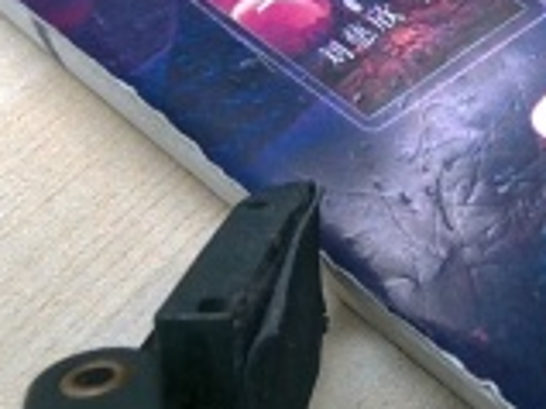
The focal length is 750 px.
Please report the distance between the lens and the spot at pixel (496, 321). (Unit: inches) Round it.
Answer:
about 4 inches
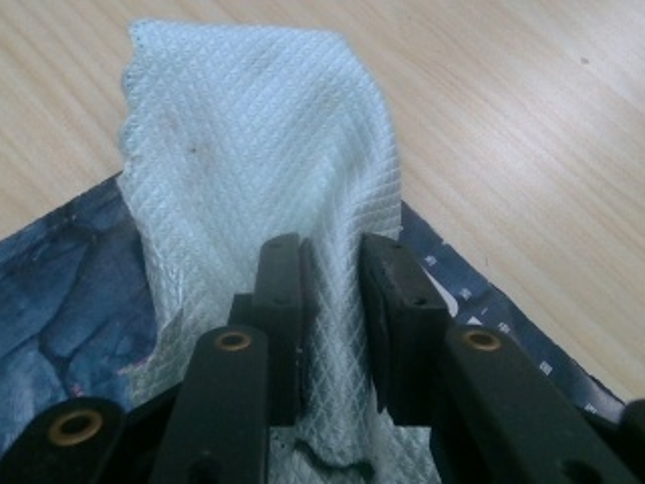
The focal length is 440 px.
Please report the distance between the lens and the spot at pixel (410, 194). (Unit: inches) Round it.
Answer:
about 6 inches
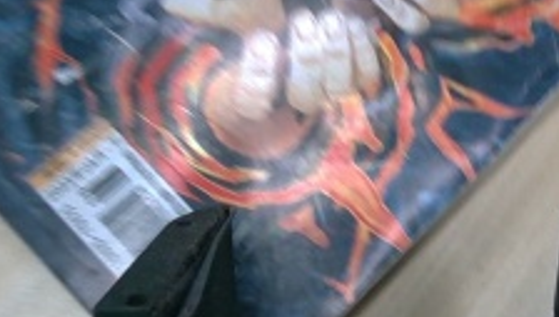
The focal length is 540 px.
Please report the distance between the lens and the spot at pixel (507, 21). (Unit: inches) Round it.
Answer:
about 5 inches
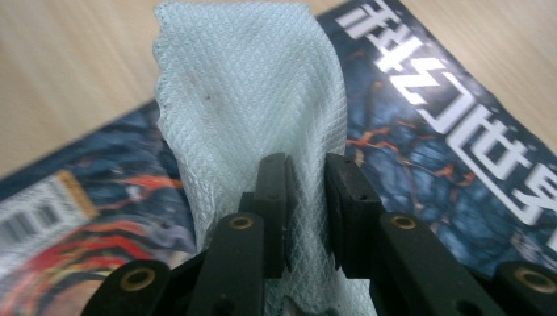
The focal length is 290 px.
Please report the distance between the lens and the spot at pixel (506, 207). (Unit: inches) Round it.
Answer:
about 6 inches
